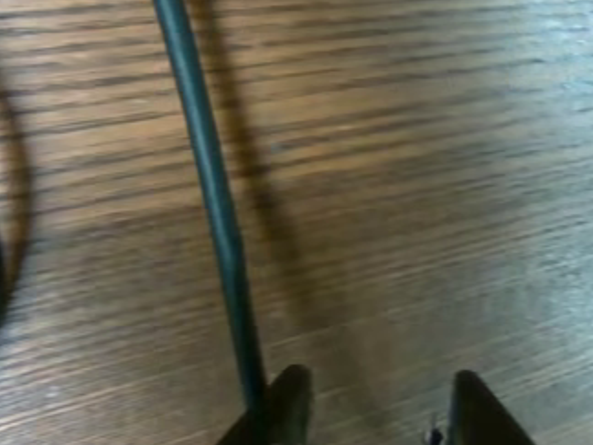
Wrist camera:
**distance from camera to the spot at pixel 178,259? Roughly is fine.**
roughly 10 cm

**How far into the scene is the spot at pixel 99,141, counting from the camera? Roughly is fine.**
roughly 9 cm

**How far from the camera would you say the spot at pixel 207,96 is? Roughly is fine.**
roughly 9 cm

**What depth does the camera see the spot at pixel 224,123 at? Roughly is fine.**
roughly 10 cm

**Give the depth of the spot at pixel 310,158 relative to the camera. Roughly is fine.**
roughly 10 cm

